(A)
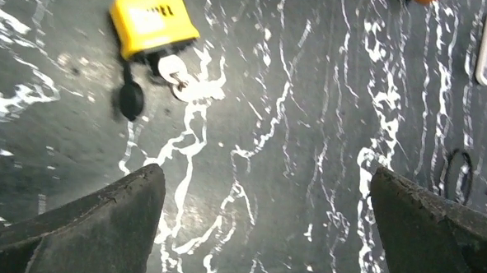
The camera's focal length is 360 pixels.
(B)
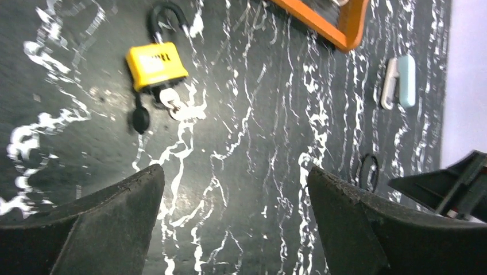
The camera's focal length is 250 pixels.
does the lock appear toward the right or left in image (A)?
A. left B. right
A. left
